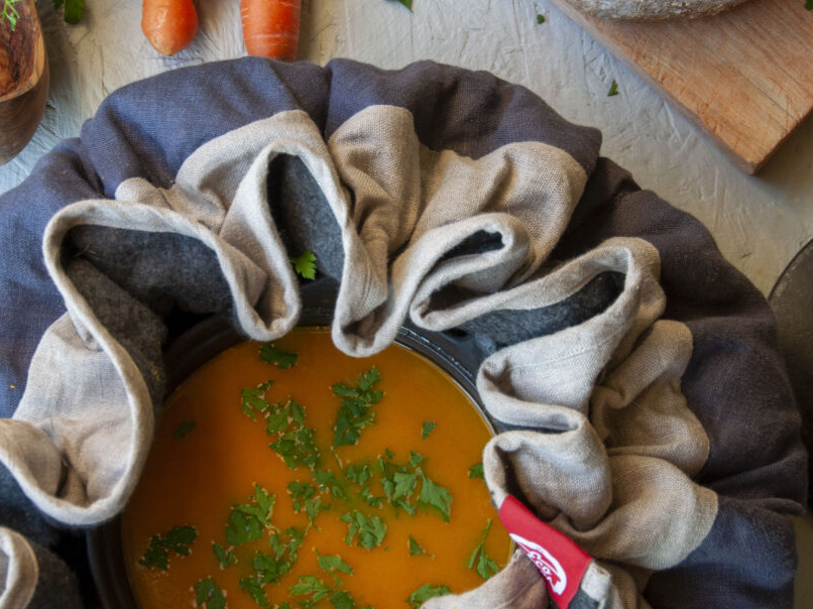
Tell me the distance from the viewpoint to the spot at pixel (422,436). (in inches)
approximately 29.9 in
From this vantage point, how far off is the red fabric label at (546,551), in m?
approximately 0.661 m
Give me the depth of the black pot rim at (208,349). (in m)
approximately 0.740 m
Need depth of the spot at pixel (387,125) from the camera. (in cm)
approximately 70.3 cm
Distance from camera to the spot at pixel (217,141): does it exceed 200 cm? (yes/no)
no
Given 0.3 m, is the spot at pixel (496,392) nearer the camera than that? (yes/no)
no
